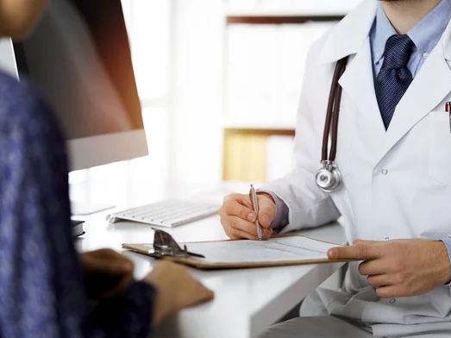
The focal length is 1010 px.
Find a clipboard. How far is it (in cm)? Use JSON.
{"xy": [200, 262], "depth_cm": 131.9}
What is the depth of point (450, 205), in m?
1.572
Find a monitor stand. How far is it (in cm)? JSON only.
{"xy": [88, 208], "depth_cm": 178.7}
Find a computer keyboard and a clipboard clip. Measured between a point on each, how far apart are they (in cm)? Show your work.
Computer keyboard: pixel (166, 213), depth ≈ 171.1 cm
Clipboard clip: pixel (169, 247), depth ≈ 136.9 cm
Offset across the image ≈ 4.7 cm
Depth offset = 171.1 - 136.9 = 34.2 cm
Distance = √(offset across the image² + depth offset²) = √(4.7² + 34.2²) = 34.5 cm
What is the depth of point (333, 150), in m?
1.684
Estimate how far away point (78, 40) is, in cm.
162.3
